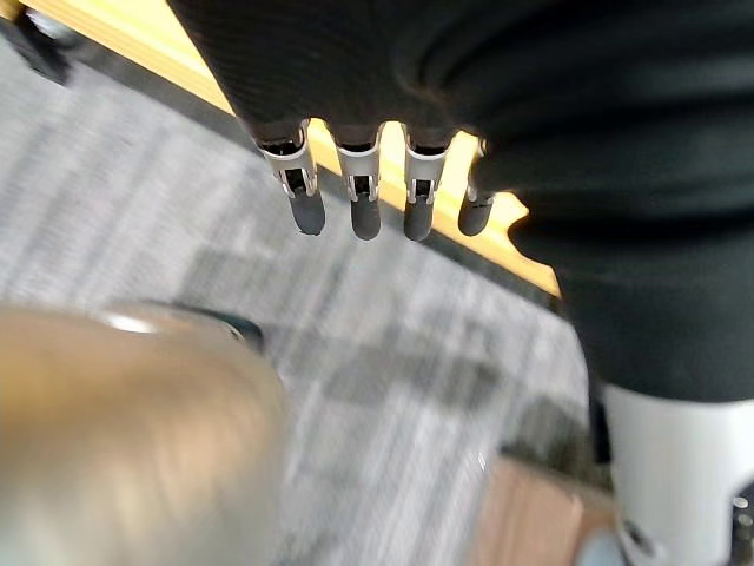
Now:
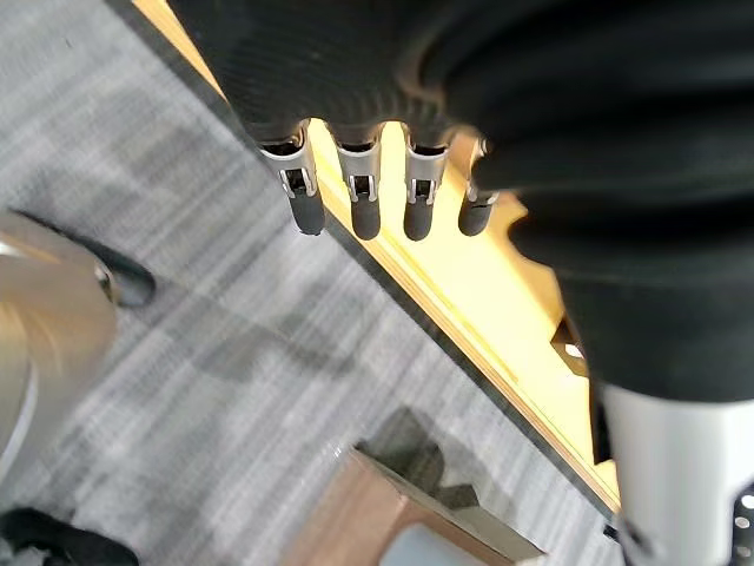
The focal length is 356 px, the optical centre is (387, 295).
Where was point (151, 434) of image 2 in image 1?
[296, 477]
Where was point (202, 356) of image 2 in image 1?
[320, 390]
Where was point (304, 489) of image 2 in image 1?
[458, 505]
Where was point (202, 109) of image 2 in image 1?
[249, 157]
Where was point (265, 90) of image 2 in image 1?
on the gripper
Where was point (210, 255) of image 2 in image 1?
[298, 291]
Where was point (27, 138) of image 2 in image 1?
[121, 236]
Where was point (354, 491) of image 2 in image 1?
[514, 498]
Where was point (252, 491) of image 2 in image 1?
[406, 516]
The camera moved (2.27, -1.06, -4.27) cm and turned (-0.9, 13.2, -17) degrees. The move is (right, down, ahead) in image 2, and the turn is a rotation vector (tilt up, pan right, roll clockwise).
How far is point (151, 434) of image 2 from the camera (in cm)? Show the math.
In image 1: (296, 477)
Lens distortion: small
Without the rotation = (296, 477) rotated by (0.9, -13.2, 17) degrees = (148, 439)
Shift in y = 439 - 434 = 5 px, too small to triangulate
Estimated depth ~ 49.6 cm
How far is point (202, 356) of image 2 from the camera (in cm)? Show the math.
In image 1: (320, 390)
Lens distortion: small
Without the rotation = (320, 390) rotated by (0.9, -13.2, 17) degrees = (204, 353)
Shift in y = 353 - 356 = -3 px, too small to triangulate
Estimated depth ~ 52.4 cm
